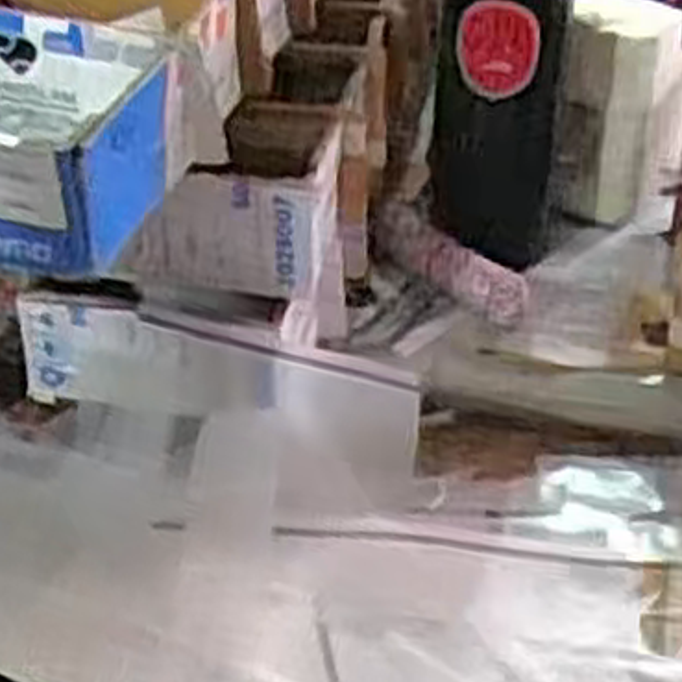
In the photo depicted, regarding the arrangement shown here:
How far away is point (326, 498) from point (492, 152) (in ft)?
0.94

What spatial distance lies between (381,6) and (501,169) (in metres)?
0.14

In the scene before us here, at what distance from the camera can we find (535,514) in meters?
0.80

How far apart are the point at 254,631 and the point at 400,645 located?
0.245 feet

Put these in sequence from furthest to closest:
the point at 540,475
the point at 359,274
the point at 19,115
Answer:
the point at 359,274
the point at 540,475
the point at 19,115

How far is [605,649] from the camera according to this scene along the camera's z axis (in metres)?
0.73

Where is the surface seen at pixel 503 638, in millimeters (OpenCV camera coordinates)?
(84, 153, 733)

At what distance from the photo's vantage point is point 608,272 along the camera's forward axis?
3.036 ft

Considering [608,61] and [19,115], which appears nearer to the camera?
[19,115]

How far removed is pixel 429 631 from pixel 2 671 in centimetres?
21.9

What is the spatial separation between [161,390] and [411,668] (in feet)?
0.70

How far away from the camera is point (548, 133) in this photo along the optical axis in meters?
0.94

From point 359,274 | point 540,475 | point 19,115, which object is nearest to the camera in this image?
point 19,115

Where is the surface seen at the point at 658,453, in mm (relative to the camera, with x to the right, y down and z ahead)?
(186, 66, 837)

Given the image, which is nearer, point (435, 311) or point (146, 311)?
point (146, 311)

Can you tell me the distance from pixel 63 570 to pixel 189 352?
13.6cm

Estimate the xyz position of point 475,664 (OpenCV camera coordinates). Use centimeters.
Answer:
(6.8, 16.3, 71.8)

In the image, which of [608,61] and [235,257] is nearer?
[235,257]

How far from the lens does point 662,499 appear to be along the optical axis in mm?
807

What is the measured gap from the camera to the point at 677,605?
2.466ft

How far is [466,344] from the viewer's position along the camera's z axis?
2.789 feet

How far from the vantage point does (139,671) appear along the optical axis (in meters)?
0.71

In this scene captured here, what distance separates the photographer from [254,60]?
2.517 ft
